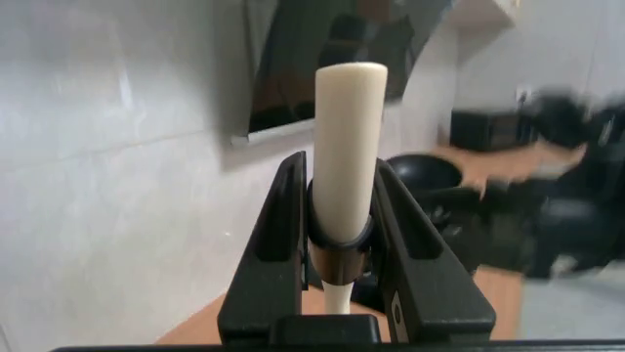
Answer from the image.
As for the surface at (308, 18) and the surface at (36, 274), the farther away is the surface at (308, 18).
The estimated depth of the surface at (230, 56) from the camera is 72.1cm.
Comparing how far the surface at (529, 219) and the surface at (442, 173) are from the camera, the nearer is the surface at (529, 219).
